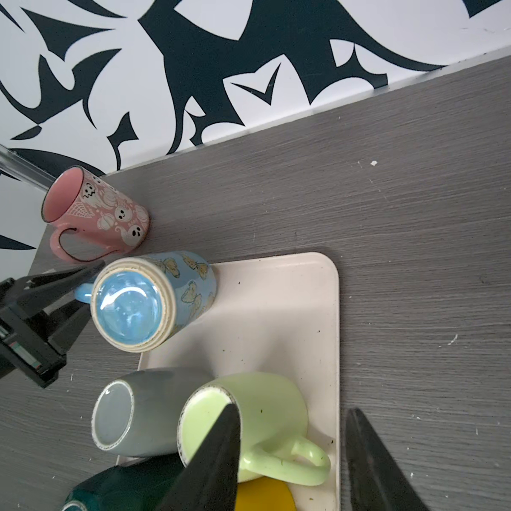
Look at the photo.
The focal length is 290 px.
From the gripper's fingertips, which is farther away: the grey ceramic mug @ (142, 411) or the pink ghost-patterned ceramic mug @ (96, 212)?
the pink ghost-patterned ceramic mug
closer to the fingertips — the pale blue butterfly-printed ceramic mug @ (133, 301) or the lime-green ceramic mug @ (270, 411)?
the lime-green ceramic mug
